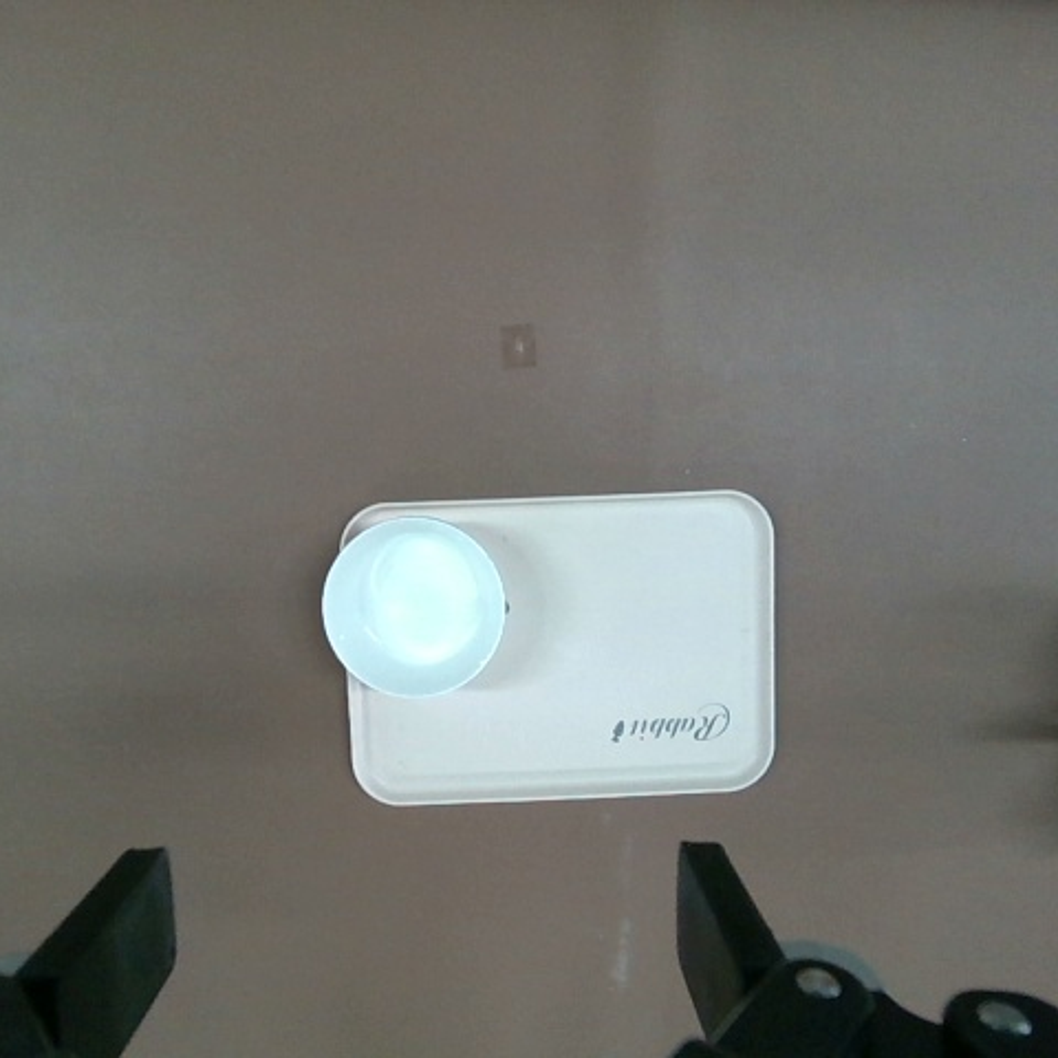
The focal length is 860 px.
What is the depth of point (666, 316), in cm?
59.5
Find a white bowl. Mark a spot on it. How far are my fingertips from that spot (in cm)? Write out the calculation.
Where the fingertips would meet: pixel (429, 861), depth ≈ 16.4 cm
White bowl: pixel (415, 596), depth ≈ 59.4 cm
Forward = object depth - fingertip depth = 59.4 - 16.4 = 43.0 cm
Right of the fingertips ≈ -3.6 cm
Down from the fingertips ≈ -2.2 cm
Distance = sqrt(forward^2 + right^2 + down^2) = sqrt(43.0^2 + (-3.6)^2 + (-2.2)^2) = 43.2 cm
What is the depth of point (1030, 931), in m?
0.643
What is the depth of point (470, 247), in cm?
58.9
